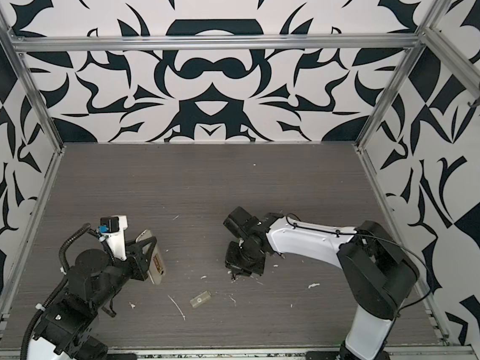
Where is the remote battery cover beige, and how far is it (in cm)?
(205, 296), 86.6 cm
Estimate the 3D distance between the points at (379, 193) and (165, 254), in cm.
79.2
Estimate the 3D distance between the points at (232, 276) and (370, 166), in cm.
72.6
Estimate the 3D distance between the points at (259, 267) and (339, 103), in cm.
67.7
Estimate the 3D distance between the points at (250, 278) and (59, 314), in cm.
52.5
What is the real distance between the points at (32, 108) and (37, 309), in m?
0.76
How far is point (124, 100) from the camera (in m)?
1.12
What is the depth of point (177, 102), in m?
1.14
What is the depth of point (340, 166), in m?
1.19
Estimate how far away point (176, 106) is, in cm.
114.2
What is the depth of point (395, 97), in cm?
108.1
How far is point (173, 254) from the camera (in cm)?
95.0
